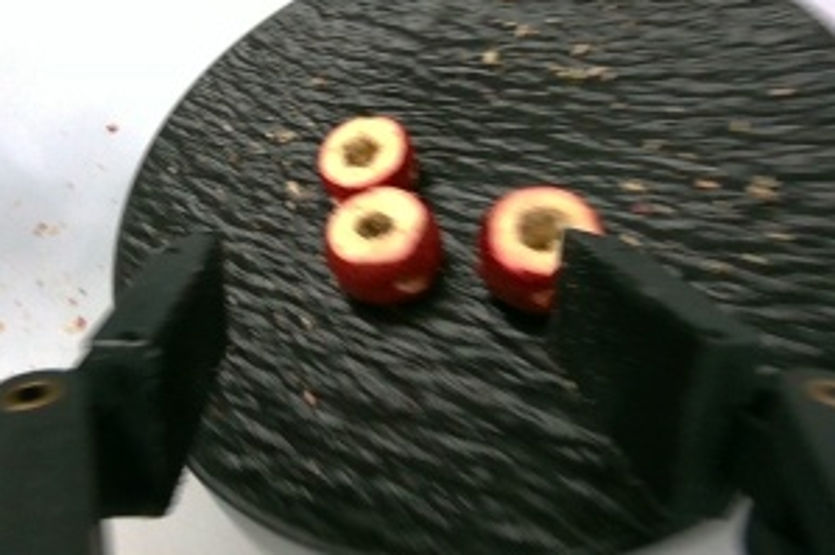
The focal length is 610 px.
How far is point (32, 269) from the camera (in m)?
0.234
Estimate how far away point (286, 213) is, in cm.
19.4
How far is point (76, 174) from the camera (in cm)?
25.9
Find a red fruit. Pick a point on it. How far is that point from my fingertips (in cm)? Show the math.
Where the fingertips would meet: pixel (384, 255), depth ≈ 11.2 cm
Red fruit: pixel (381, 227), depth ≈ 16.2 cm
Forward = object depth - fingertip depth = 16.2 - 11.2 = 5.0 cm
Right of the fingertips ≈ 0.3 cm
Down from the fingertips ≈ -0.4 cm
Total distance = sqrt(forward^2 + right^2 + down^2) = sqrt(5.0^2 + 0.3^2 + (-0.4)^2) = 5.0 cm
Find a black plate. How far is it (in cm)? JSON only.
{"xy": [397, 439], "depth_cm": 13.8}
